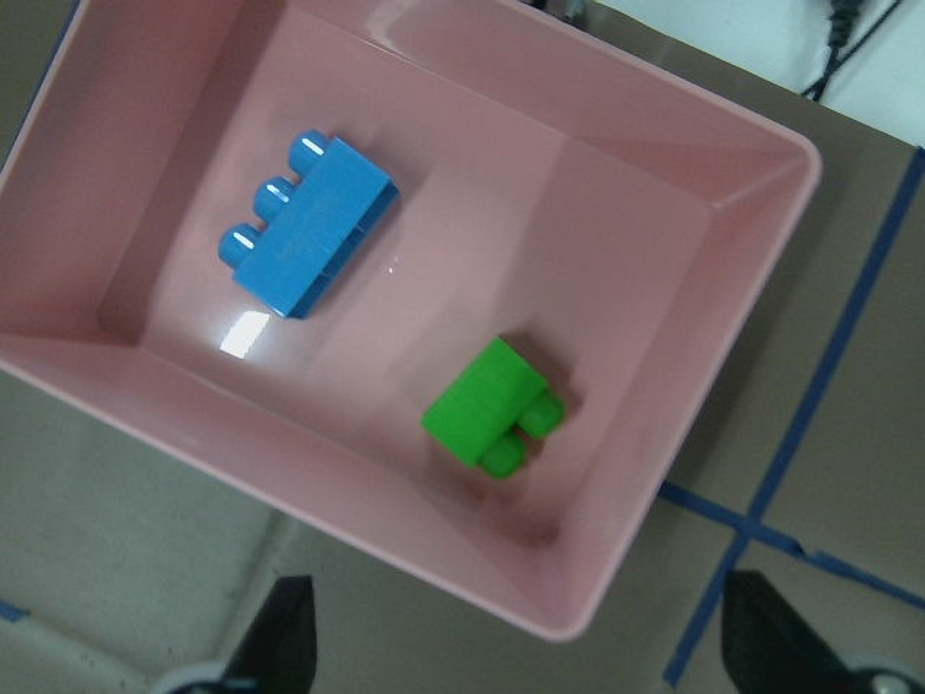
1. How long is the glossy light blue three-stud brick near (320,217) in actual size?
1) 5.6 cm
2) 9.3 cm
2) 9.3 cm
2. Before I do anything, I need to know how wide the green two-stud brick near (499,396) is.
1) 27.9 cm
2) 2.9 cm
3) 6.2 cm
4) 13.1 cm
3) 6.2 cm
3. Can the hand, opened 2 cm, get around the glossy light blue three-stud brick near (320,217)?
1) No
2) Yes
1) No
